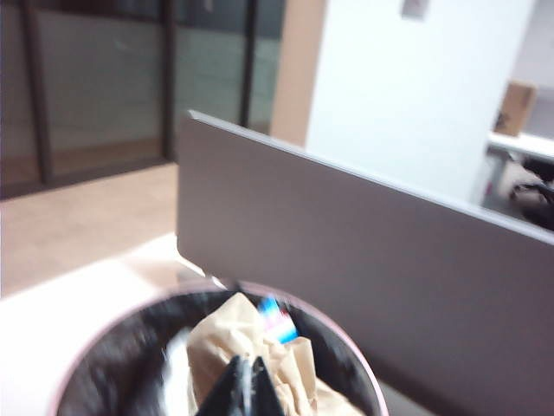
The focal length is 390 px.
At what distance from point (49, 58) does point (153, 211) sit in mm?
1187

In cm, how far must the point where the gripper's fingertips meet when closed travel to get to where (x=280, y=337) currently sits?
28.2

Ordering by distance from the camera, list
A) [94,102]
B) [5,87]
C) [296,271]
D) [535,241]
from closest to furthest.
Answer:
[535,241] < [296,271] < [5,87] < [94,102]

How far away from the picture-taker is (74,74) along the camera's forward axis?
107.90 inches

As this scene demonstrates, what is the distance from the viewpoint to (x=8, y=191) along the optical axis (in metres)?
2.57

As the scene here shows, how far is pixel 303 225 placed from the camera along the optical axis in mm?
656

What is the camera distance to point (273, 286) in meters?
0.74

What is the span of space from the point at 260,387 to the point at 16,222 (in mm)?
2728

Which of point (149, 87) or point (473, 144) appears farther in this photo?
point (149, 87)

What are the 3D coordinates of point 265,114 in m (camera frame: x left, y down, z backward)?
(0.188, -1.036, -4.433)

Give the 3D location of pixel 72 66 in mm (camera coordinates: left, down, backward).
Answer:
(1435, -961, -2707)

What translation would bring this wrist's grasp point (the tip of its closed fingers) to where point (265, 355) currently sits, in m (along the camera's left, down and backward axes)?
(-0.004, 0.006, -0.019)

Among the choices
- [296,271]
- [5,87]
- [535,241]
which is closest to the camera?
[535,241]

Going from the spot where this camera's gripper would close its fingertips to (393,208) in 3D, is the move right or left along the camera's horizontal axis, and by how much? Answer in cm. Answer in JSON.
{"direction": "right", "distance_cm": 16.5}

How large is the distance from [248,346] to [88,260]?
222.5 cm

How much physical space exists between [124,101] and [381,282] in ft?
9.94

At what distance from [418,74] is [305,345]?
1.93 m

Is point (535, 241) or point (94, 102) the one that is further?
point (94, 102)

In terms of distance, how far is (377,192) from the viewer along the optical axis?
0.56 meters

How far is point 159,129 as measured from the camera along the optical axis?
3482 millimetres

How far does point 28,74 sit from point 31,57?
0.352ft

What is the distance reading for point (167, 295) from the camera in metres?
0.39

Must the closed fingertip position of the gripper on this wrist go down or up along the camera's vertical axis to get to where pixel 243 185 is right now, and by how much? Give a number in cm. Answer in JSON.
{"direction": "up", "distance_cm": 7.5}

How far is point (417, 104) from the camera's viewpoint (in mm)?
1891

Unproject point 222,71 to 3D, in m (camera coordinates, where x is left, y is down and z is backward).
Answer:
(0.574, -1.294, -3.776)

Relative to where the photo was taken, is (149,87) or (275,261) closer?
(275,261)

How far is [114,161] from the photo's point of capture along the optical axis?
10.537 feet
